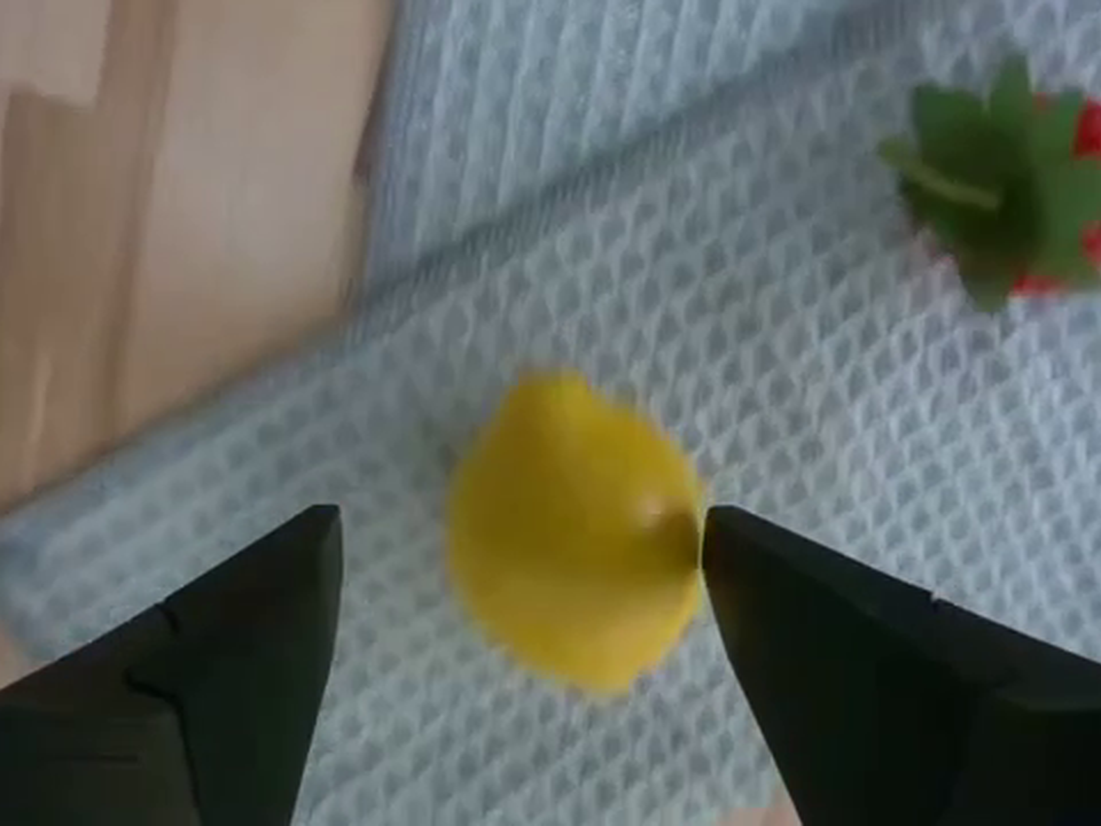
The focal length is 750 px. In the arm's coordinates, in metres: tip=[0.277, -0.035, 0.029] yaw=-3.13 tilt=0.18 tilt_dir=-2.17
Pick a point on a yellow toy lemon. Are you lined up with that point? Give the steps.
Yellow toy lemon: at (574, 533)
Going straight down, the gripper lands at: (528, 508)
Gap right in the image ≈ 0.007 m
Gap up in the image ≈ -0.003 m
Image right, in the arm's axes = (cos(yaw), sin(yaw)) = (cos(-3.13), sin(-3.13)) = (-1.000, -0.012)
Image up, in the arm's axes = (-sin(yaw), cos(yaw)) = (0.012, -1.000)
Move = gap right · image right + gap up · image up = 0.007 · (-1.000, -0.012) + (-0.003) · (0.012, -1.000) = (-0.007, 0.003) m
Target = tip + move = (0.277, -0.035) + (-0.007, 0.003) = (0.270, -0.032) m
Distance to move = √((-0.007)² + 0.003²) = 0.008 m
Lined up (within 0.02 m)? 0.008 < 0.02, so yes
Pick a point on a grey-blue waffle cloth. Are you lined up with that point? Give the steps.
Grey-blue waffle cloth: at (845, 391)
Going straight down, the gripper lands at: (528, 508)
Gap right in the image ≈ 0.076 m
Gap up in the image ≈ 0.011 m
Image right, in the arm's axes = (cos(yaw), sin(yaw)) = (cos(-3.13), sin(-3.13)) = (-1.000, -0.012)
Image up, in the arm's axes = (-sin(yaw), cos(yaw)) = (0.012, -1.000)
Move = gap right · image right + gap up · image up = 0.076 · (-1.000, -0.012) + 0.011 · (0.012, -1.000) = (-0.076, -0.012) m
Target = tip + move = (0.277, -0.035) + (-0.076, -0.012) = (0.201, -0.047) m
Distance to move = √((-0.076)² + (-0.012)²) = 0.077 m
Lined up (within 0.02 m)? 0.077 ≥ 0.02, so no
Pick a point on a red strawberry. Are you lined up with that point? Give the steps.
Red strawberry: at (1021, 166)
Going straight down, the gripper lands at: (528, 508)
Gap right in the image ≈ 0.089 m
Gap up in the image ≈ 0.055 m
Image right, in the arm's axes = (cos(yaw), sin(yaw)) = (cos(-3.13), sin(-3.13)) = (-1.000, -0.012)
Image up, in the arm's axes = (-sin(yaw), cos(yaw)) = (0.012, -1.000)
Move = gap right · image right + gap up · image up = 0.089 · (-1.000, -0.012) + 0.055 · (0.012, -1.000) = (-0.088, -0.056) m
Target = tip + move = (0.277, -0.035) + (-0.088, -0.056) = (0.189, -0.091) m
Distance to move = √((-0.088)² + (-0.056)²) = 0.104 m
Lined up (within 0.02 m)? 0.104 ≥ 0.02, so no
